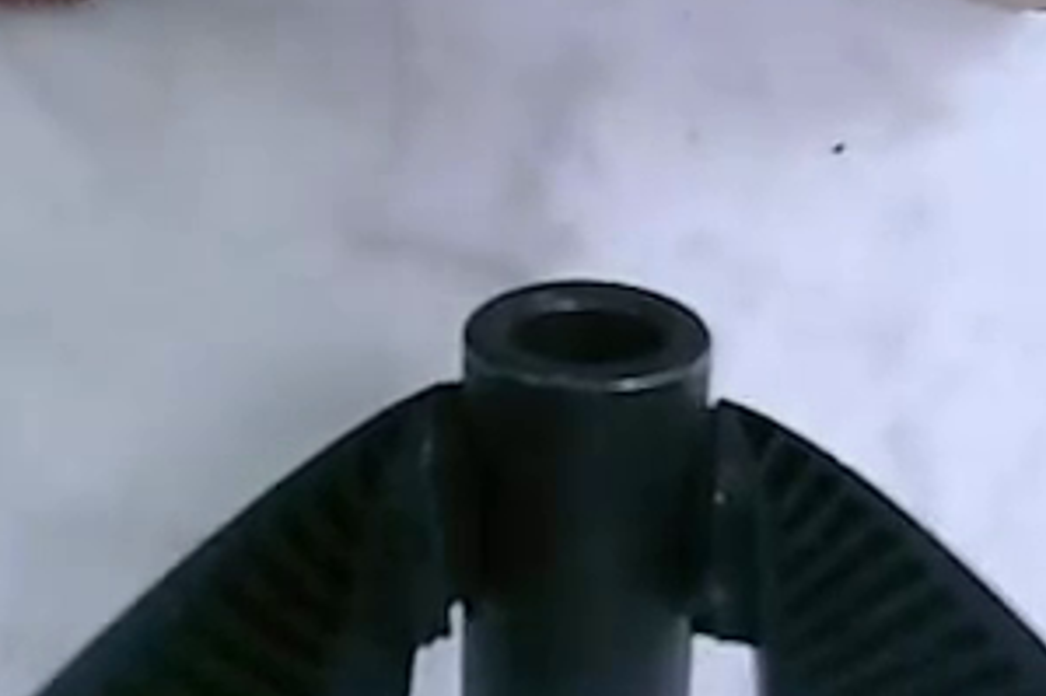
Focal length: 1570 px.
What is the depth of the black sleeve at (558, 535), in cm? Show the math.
Actual span ≈ 2.1 cm
Edge pixels: (453, 535), (711, 535)
Span in pixels = 711 - 453 = 258 px
Depth = focal length × actual span / span in pixels = 1570 × 2.1 / 258 = 12.8 cm
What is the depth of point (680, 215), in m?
0.153
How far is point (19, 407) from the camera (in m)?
0.149
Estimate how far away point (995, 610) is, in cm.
10.5
